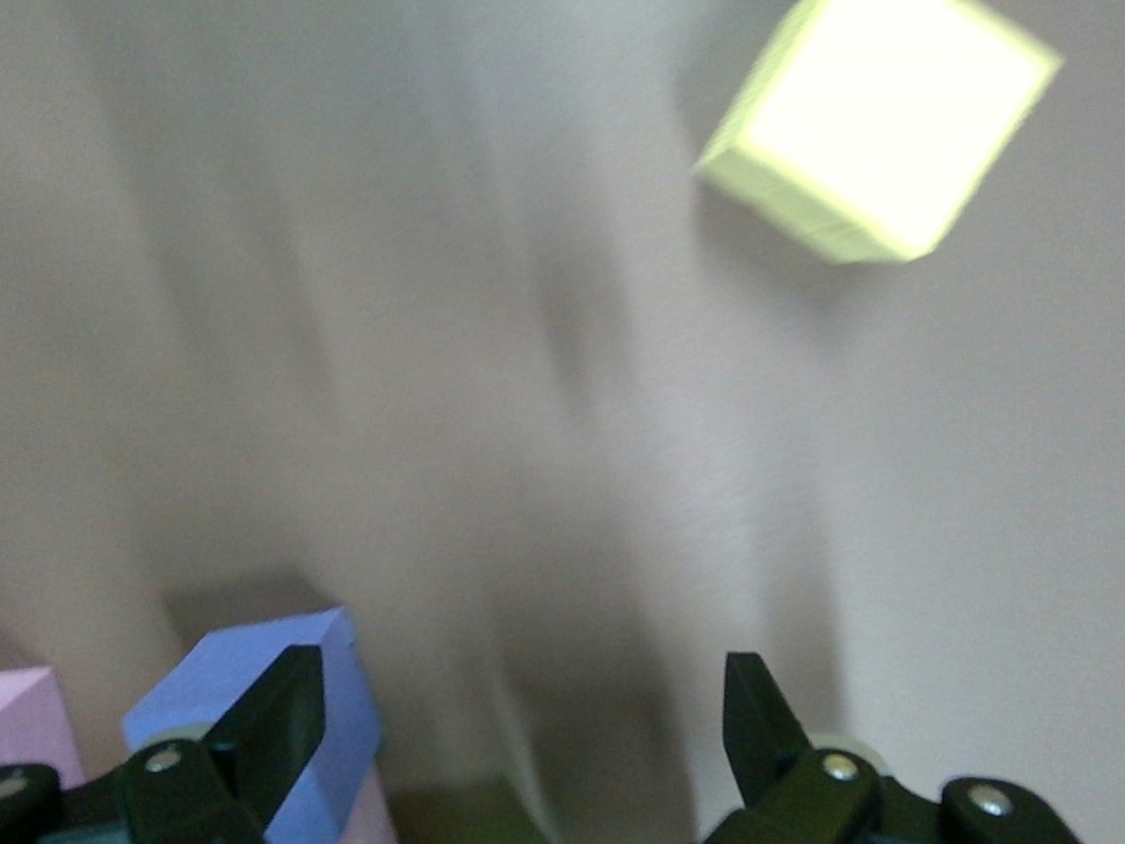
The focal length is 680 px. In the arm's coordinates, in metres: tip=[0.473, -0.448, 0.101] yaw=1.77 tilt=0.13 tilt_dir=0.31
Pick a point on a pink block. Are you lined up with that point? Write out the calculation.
Pink block: pixel (37, 734)
Going straight down, the gripper lands at: (537, 527)
Gap right in the picture ≈ -0.204 m
Gap up in the picture ≈ -0.078 m
Picture right, in the arm's axes = (cos(yaw), sin(yaw)) = (cos(1.77), sin(1.77)) = (-0.198, 0.980)
Picture up, in the arm's axes = (-sin(yaw), cos(yaw)) = (-0.980, -0.198)
Move = gap right × picture right + gap up × picture up = -0.204 × (-0.198, 0.980) + (-0.078) × (-0.980, -0.198) = (0.117, -0.184) m
New position = tip + move = (0.473, -0.448) + (0.117, -0.184) = (0.590, -0.632) m
Distance to move = √(0.117² + (-0.184)²) = 0.218 m
Lined up (within 0.02 m)? 0.218 ≥ 0.02, so no
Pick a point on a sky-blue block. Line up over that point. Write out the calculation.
Sky-blue block: pixel (229, 658)
Going straight down, the gripper lands at: (537, 527)
Gap right in the picture ≈ -0.116 m
Gap up in the picture ≈ -0.040 m
Picture right, in the arm's axes = (cos(yaw), sin(yaw)) = (cos(1.77), sin(1.77)) = (-0.198, 0.980)
Picture up, in the arm's axes = (-sin(yaw), cos(yaw)) = (-0.980, -0.198)
Move = gap right × picture right + gap up × picture up = -0.116 × (-0.198, 0.980) + (-0.040) × (-0.980, -0.198) = (0.062, -0.106) m
New position = tip + move = (0.473, -0.448) + (0.062, -0.106) = (0.535, -0.554) m
Distance to move = √(0.062² + (-0.106)²) = 0.123 m
Lined up to begin with (within 0.02 m)? 0.123 ≥ 0.02, so no
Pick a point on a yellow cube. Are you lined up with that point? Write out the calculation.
Yellow cube: pixel (876, 109)
Going straight down, the gripper lands at: (537, 527)
Gap right in the picture ≈ 0.098 m
Gap up in the picture ≈ 0.139 m
Picture right, in the arm's axes = (cos(yaw), sin(yaw)) = (cos(1.77), sin(1.77)) = (-0.198, 0.980)
Picture up, in the arm's axes = (-sin(yaw), cos(yaw)) = (-0.980, -0.198)
Move = gap right × picture right + gap up × picture up = 0.098 × (-0.198, 0.980) + 0.139 × (-0.980, -0.198) = (-0.156, 0.069) m
New position = tip + move = (0.473, -0.448) + (-0.156, 0.069) = (0.317, -0.379) m
Distance to move = √((-0.156)² + 0.069²) = 0.171 m
Lined up (within 0.02 m)? 0.171 ≥ 0.02, so no
